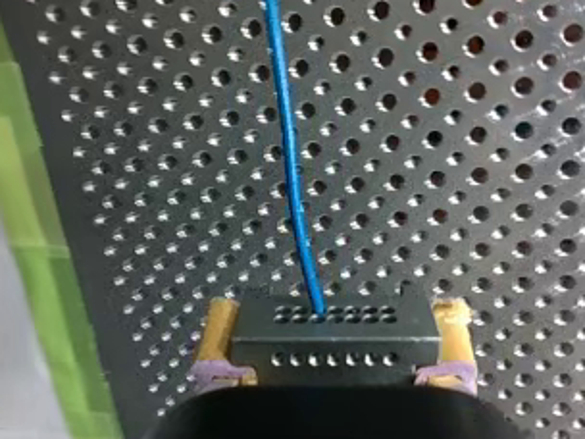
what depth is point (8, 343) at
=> 0.408 m
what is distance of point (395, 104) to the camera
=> 0.273 m
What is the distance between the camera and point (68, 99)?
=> 0.317 m
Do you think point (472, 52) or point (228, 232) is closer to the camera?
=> point (472, 52)
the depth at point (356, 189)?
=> 0.297 m
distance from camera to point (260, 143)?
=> 0.298 m
